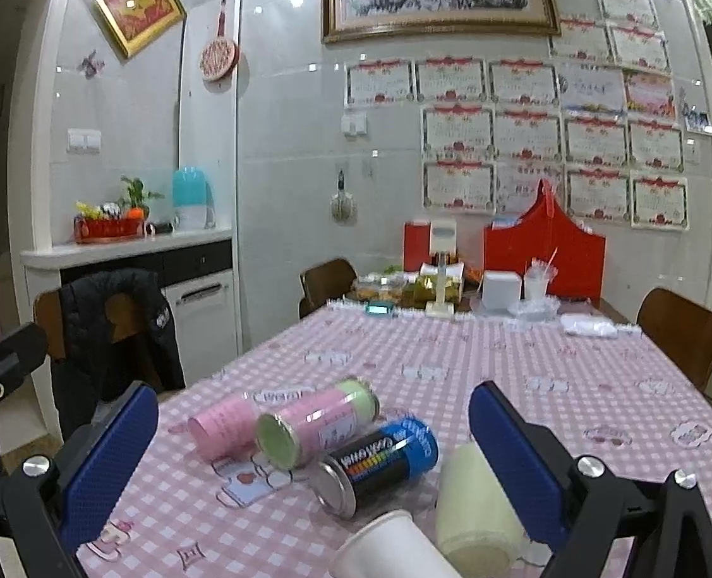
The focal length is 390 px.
Depth of the surface at x=419, y=470 from the viewer? Tell me briefly. -> The scene depth at the surface at x=419, y=470 is 342 mm.
How much distance separates the camera from the surface at x=3, y=236? Use a full sentence. -> The distance between the lens and the surface at x=3, y=236 is 2073 mm.
At what distance from the camera does the surface at x=402, y=392 appear? Tell me briefly. -> The surface at x=402, y=392 is at a depth of 564 mm.
Which is closer to where the photo was taken from, the surface at x=484, y=372 or the surface at x=452, y=150? Use a full sentence. -> Of the two, the surface at x=484, y=372 and the surface at x=452, y=150, the one nearest the camera is the surface at x=484, y=372.
Assess if the surface at x=564, y=281 is at a larger distance from the camera than the surface at x=493, y=191. (yes/no) -> No
Taking depth into account, what's the distance between the surface at x=564, y=281 and the surface at x=452, y=150? Use a full sentence. -> In the real scene, the surface at x=564, y=281 and the surface at x=452, y=150 are separated by 609 mm, point to point.
